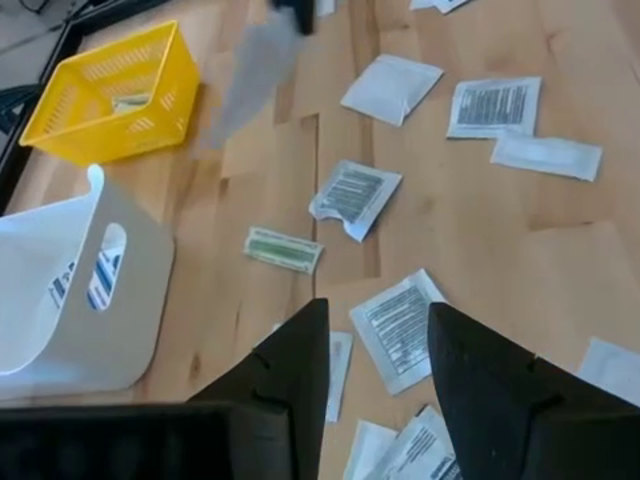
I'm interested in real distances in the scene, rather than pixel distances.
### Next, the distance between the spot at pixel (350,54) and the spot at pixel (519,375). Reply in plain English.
In the real scene, the spot at pixel (350,54) and the spot at pixel (519,375) are separated by 358 mm, point to point.

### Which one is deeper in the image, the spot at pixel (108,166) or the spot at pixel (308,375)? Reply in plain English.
Between the spot at pixel (308,375) and the spot at pixel (108,166), the more distant from the lens is the spot at pixel (108,166).

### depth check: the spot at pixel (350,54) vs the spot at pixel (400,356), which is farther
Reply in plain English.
Comparing the spot at pixel (350,54) with the spot at pixel (400,356), the object at greater depth is the spot at pixel (350,54).

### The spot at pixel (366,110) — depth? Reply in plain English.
The spot at pixel (366,110) has a depth from the camera of 334 mm.

